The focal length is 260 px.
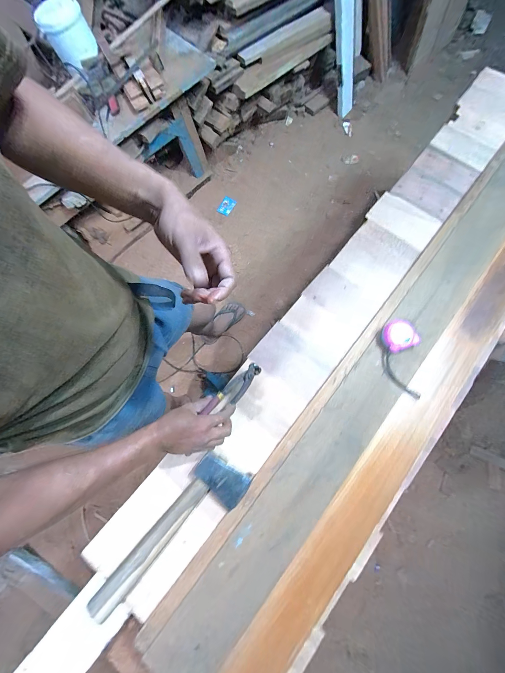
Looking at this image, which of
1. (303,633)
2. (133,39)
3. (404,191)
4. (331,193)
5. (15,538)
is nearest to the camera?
(15,538)

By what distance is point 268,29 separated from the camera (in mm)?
1328

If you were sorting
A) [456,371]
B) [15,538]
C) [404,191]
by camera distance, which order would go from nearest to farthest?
1. [15,538]
2. [456,371]
3. [404,191]

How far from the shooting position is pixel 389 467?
0.539 metres

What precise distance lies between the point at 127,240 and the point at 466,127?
156.3 cm

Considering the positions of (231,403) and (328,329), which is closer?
(231,403)

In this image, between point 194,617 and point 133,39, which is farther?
point 133,39

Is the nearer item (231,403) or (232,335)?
(231,403)

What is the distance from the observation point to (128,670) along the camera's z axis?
54.0cm

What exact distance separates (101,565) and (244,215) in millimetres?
1693

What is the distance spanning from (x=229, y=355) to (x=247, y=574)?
93.0 cm

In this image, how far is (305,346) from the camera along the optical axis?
0.628m

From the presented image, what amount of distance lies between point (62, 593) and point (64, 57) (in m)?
2.385

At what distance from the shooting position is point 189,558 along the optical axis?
1.710 feet

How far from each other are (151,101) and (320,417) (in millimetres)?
1413

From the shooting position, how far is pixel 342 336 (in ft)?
2.062

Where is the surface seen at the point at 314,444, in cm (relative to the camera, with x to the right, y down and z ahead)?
(13.1, 22.9, 55.1)

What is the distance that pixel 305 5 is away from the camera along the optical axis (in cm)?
139.3

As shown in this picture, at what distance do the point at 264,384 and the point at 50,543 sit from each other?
1468mm

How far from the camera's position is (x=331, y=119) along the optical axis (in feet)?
5.854

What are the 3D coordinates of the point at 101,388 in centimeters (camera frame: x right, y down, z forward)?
(-21.3, 7.4, 36.6)

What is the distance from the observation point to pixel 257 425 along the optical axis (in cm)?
58.7

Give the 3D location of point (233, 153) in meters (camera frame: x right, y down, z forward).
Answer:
(-0.122, -1.170, 1.658)
